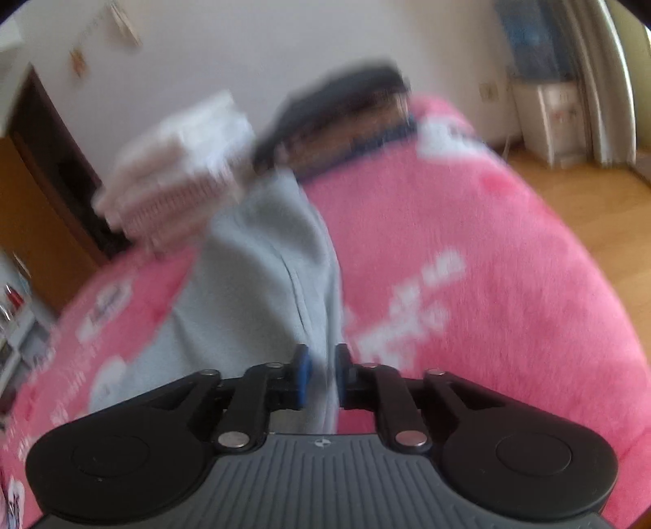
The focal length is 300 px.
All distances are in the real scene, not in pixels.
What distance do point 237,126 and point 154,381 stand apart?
49.6 cm

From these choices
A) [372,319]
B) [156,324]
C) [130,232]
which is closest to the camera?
[372,319]

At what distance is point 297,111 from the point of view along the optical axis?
0.442m

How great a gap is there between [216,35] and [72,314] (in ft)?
4.256

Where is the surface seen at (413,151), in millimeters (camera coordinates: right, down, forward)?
(120, -172, 370)

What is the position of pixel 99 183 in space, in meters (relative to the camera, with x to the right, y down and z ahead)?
(-1.513, -0.650, 1.572)

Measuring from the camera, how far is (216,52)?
1.043 m

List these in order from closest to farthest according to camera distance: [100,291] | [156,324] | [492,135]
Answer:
[156,324]
[100,291]
[492,135]

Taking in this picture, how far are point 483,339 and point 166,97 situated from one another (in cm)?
167.2

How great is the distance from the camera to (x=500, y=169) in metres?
0.271

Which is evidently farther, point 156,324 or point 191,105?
point 191,105

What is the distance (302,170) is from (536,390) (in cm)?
44.6

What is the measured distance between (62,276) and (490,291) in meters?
2.525

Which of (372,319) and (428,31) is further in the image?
(428,31)

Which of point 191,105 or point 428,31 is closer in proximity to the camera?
point 428,31

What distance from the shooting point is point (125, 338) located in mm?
404

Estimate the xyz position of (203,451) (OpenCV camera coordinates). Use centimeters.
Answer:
(-2.5, 3.5, 5.2)

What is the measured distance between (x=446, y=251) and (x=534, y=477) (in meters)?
0.189

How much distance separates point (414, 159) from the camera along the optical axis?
1.146ft

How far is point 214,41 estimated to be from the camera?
1.002m

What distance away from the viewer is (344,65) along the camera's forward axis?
3.504 feet

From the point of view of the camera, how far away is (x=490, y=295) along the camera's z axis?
16.6 centimetres

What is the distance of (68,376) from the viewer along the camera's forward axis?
0.427 meters
